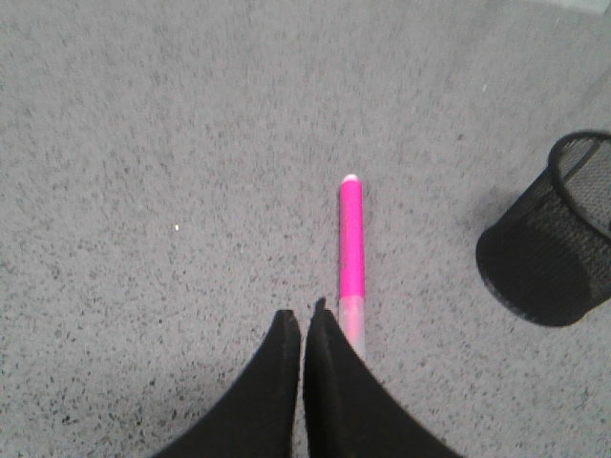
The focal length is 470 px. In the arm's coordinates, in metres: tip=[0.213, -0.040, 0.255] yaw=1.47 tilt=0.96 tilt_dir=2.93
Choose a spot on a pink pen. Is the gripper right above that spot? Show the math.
Pink pen: at (350, 190)
Where the gripper would land: (246, 437)
Error right in the image ≈ 0.060 m
Error up in the image ≈ 0.157 m
Image right, in the arm's axes = (cos(yaw), sin(yaw)) = (cos(1.47), sin(1.47)) = (0.101, 0.995)
Image up, in the arm's axes = (-sin(yaw), cos(yaw)) = (-0.995, 0.101)
Move = error right * image right + error up * image up = 0.060 * (0.101, 0.995) + 0.157 * (-0.995, 0.101) = (-0.150, 0.076) m
New position = tip + move = (0.213, -0.040) + (-0.150, 0.076) = (0.063, 0.036) m
Distance to move = sqrt((-0.150)^2 + 0.076^2) = 0.168 m
Lined up (within 0.02 m)? 0.168 >= 0.02, so no
